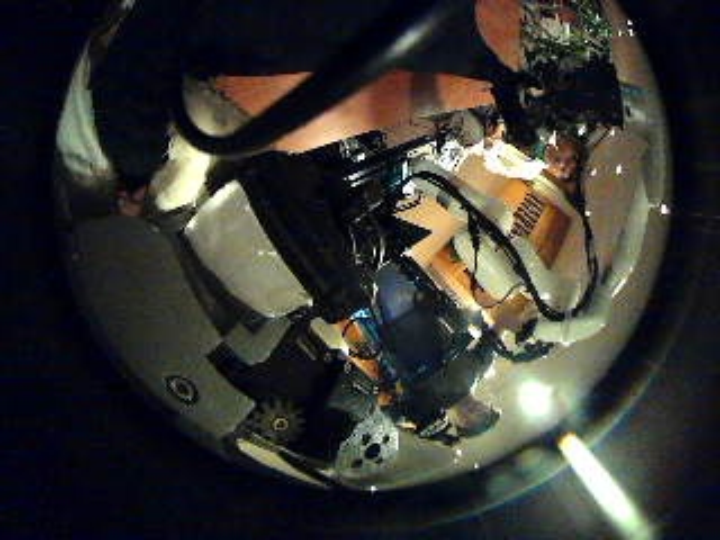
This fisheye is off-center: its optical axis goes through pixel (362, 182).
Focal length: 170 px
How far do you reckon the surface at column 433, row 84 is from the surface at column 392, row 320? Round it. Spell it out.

eighty-nine centimetres

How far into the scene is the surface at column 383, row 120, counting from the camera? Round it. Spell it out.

thirty-one centimetres

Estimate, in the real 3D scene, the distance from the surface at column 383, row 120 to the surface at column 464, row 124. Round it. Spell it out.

seventy-three centimetres

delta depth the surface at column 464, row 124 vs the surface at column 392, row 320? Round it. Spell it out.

eighteen centimetres

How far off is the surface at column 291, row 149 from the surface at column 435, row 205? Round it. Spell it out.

two hundred fifty-six centimetres

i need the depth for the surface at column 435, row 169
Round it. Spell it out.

forty-seven centimetres

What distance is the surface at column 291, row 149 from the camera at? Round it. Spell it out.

twenty-six centimetres

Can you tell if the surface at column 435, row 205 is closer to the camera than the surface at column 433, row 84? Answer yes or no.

no

